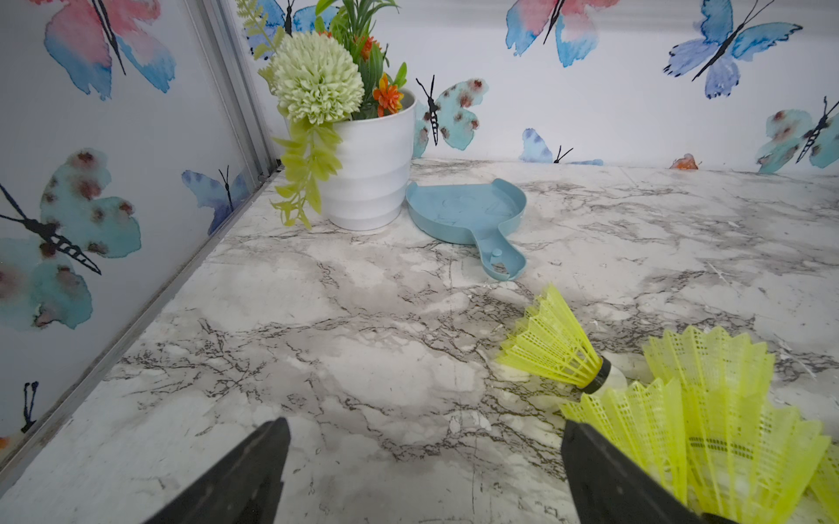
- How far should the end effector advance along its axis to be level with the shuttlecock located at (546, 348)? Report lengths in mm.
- about 82 millimetres
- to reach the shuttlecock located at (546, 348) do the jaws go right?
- yes
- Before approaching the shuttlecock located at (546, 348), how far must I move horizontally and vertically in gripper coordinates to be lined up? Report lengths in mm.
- 78 millimetres right, then 39 millimetres down
